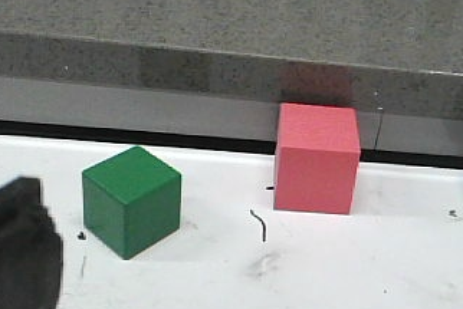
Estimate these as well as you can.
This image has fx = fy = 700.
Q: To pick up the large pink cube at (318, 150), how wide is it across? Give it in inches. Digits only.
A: 2.4
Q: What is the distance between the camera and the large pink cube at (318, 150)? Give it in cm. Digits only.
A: 51.2
